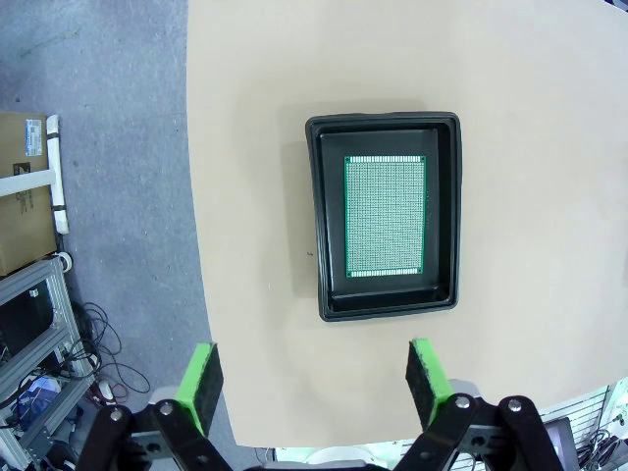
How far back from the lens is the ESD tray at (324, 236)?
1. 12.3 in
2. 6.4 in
1
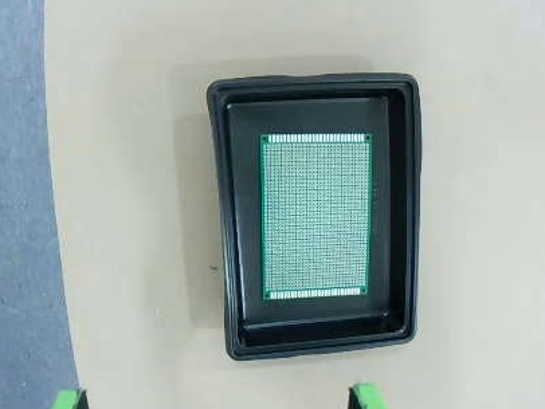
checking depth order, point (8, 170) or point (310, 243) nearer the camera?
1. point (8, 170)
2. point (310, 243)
2
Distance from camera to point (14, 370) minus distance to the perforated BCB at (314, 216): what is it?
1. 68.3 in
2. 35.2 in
2
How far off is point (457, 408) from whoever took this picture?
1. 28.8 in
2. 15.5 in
2
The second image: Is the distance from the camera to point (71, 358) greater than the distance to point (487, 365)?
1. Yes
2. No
1
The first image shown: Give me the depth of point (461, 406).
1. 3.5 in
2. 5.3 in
1
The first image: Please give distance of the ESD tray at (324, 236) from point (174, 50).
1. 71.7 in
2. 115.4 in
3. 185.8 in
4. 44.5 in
4
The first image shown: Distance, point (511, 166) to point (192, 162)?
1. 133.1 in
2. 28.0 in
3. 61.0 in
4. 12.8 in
4
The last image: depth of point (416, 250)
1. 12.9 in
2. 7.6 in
1
